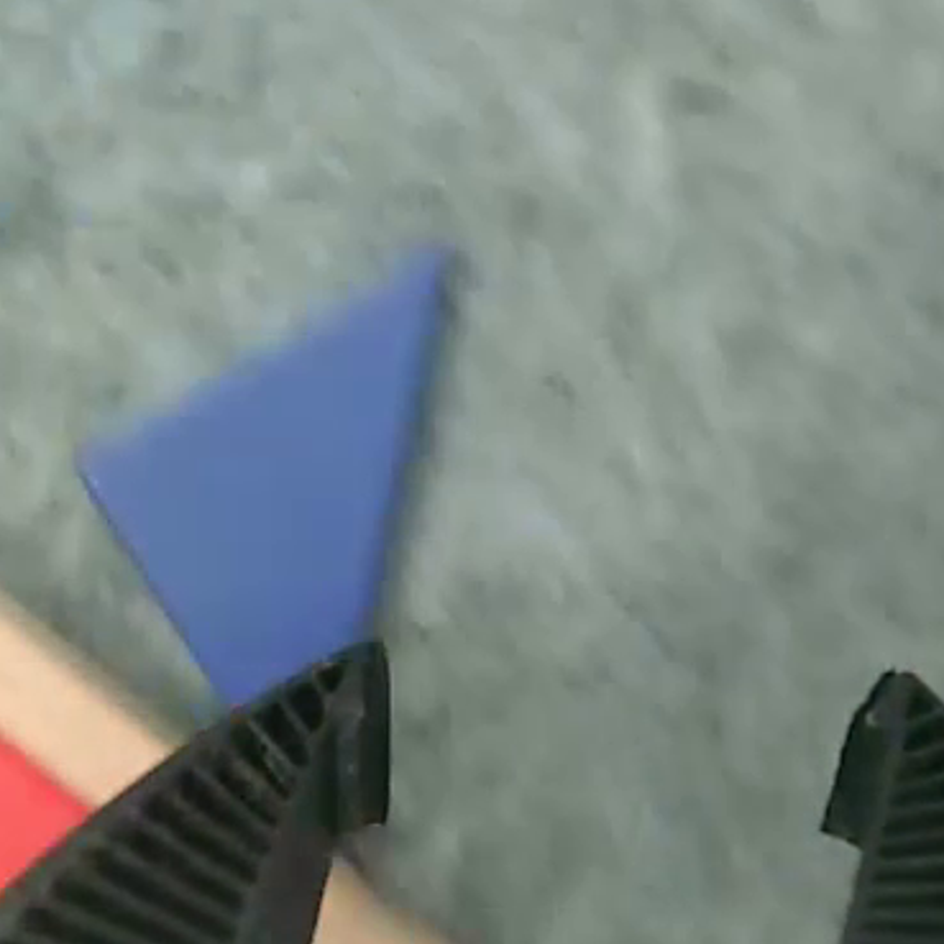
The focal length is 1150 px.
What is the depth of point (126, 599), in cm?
13.4
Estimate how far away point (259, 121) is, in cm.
13.4
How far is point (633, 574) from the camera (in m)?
0.144
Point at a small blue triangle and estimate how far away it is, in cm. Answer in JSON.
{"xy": [249, 500], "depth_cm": 12.7}
